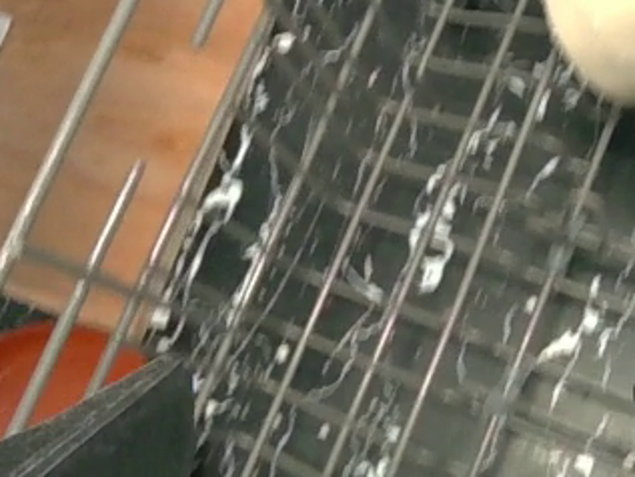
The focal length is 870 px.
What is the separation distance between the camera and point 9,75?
1.906 ft

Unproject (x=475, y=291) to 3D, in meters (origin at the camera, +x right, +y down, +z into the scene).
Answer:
(0.083, 0.028, 0.447)

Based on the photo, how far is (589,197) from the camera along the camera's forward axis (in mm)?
440

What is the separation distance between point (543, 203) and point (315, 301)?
133 mm

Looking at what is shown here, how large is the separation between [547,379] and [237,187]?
8.30 inches

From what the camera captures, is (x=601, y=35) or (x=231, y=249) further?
(x=231, y=249)

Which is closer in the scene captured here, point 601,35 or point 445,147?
point 601,35

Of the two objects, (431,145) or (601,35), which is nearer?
(601,35)

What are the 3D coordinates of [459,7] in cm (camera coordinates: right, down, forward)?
(8.3, -13.3, 49.6)

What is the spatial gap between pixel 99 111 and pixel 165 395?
44.1 cm

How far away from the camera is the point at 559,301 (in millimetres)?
431

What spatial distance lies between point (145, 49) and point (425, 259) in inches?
8.86

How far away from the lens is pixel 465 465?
0.423 meters

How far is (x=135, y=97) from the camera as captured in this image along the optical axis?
54.4 cm

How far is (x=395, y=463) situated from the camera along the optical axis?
43.4 cm

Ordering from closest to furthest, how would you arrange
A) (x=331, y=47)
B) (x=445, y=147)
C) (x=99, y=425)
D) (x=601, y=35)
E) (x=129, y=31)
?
1. (x=99, y=425)
2. (x=601, y=35)
3. (x=445, y=147)
4. (x=331, y=47)
5. (x=129, y=31)

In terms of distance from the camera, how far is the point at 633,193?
43.4cm

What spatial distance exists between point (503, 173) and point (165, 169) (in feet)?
0.648

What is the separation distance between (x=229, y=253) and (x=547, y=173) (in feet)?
0.605

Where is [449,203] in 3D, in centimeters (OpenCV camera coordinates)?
(7.2, -1.9, 46.7)

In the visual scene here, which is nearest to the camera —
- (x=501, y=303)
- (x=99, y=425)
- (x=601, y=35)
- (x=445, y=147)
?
(x=99, y=425)

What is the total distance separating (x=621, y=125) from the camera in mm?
446

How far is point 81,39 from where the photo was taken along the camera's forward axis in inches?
22.45
